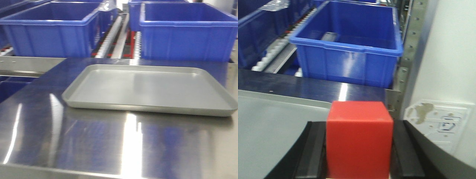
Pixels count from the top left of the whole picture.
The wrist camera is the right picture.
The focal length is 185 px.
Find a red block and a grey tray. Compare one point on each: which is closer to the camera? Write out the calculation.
Red block: at (359, 138), depth ≈ 9.1 cm
Grey tray: at (271, 123), depth ≈ 43.1 cm
Comparison: 9.1 < 43.1
Answer: red block
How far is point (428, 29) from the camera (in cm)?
76.9
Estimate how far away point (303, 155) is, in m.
0.08
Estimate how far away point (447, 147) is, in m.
1.02
